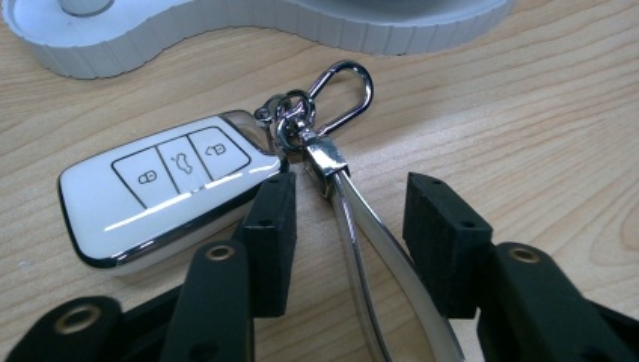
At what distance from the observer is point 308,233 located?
0.499ft

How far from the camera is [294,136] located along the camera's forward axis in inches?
6.21

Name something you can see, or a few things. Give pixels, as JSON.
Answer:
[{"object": "car key fob", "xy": [162, 184]}, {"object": "strap", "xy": [389, 245]}]

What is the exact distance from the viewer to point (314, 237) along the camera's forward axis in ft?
0.495

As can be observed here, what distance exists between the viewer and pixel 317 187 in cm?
16.2
